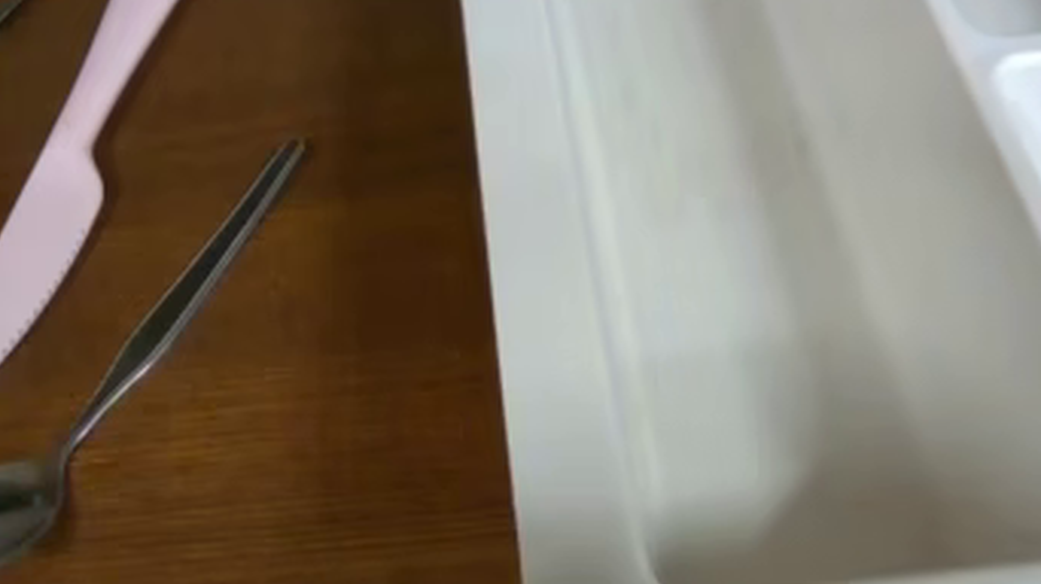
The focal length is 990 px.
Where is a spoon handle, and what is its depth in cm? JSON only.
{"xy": [178, 305], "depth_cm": 23.6}
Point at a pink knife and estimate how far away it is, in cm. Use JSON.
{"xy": [56, 205], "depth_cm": 25.5}
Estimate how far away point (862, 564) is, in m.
0.18
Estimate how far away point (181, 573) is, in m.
0.20
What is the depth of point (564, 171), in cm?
18.1
